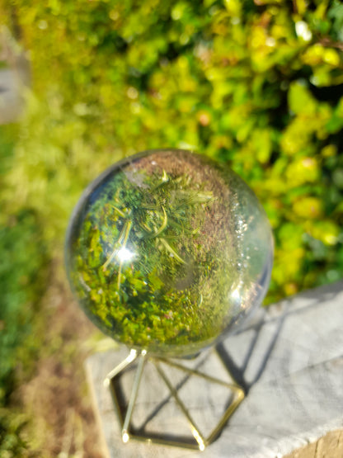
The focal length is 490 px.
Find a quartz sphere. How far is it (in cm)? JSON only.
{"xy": [168, 252], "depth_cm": 17.7}
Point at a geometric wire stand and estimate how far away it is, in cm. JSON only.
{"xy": [173, 393], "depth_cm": 22.5}
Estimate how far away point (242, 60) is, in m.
0.27
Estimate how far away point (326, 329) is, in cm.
25.5
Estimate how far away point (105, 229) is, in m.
0.19
